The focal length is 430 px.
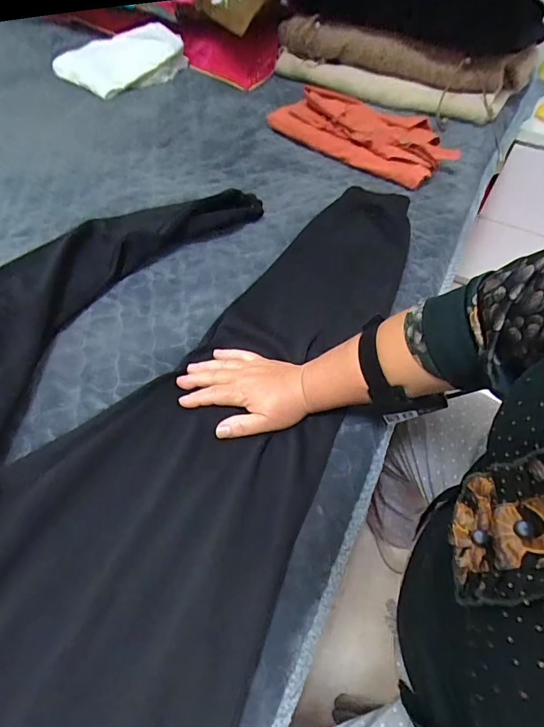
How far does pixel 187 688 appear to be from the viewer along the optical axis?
0.308m

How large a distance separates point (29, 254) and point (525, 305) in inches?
23.07

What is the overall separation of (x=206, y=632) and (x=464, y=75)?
1119 mm

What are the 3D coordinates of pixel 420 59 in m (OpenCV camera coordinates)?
(0.320, -0.653, 0.940)

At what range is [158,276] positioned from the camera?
588 mm

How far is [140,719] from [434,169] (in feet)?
2.830

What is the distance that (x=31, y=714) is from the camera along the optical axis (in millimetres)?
278

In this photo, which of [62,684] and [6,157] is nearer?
[62,684]

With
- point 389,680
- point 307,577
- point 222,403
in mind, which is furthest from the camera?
point 389,680

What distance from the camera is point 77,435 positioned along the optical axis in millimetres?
427

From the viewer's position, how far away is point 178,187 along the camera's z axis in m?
0.743

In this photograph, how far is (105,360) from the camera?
489mm

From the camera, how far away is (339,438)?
0.456 metres

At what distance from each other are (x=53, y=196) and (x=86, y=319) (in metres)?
0.282

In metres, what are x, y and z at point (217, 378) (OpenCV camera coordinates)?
(-0.061, 0.017, 0.473)

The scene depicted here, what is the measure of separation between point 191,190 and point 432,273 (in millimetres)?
420

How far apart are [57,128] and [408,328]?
79.1cm

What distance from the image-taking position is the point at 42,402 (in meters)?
0.449

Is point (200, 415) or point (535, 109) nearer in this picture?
point (200, 415)

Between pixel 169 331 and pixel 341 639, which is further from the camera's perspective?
pixel 341 639

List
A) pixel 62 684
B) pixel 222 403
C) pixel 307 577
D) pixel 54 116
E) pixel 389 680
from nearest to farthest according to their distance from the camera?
pixel 62 684 → pixel 307 577 → pixel 222 403 → pixel 389 680 → pixel 54 116

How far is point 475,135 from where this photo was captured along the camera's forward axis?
0.904 metres

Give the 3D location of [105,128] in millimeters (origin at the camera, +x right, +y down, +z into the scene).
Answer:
(-317, -445, 817)
